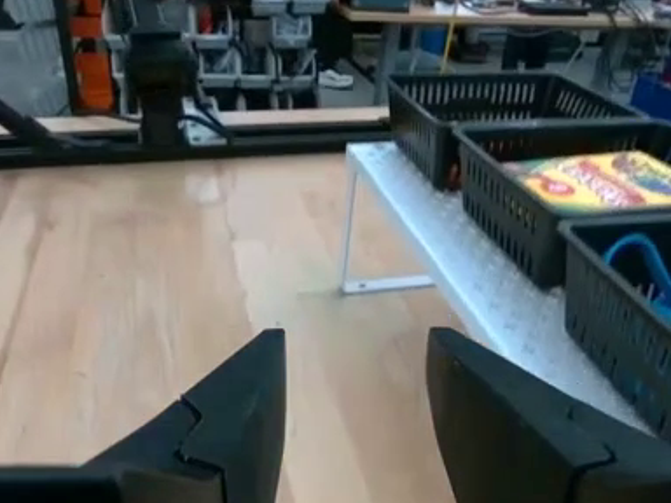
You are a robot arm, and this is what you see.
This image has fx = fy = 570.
The depth at the crayon box @ (612, 177) is 32.1 cm.
Looking at the surface at (11, 7) and the surface at (519, 161), the one further back is the surface at (11, 7).
The camera is separated from the surface at (395, 379) by 43.4 cm.
Of the surface at (463, 18) and the surface at (16, 173), the more distant from the viewpoint is the surface at (463, 18).
The surface at (4, 81) sits 342.4 cm from the camera.
Between the crayon box @ (612, 177) and the surface at (395, 379), the distance is 20.9 cm.
The estimated depth of the surface at (666, 198) from the camera is 29.9 cm.
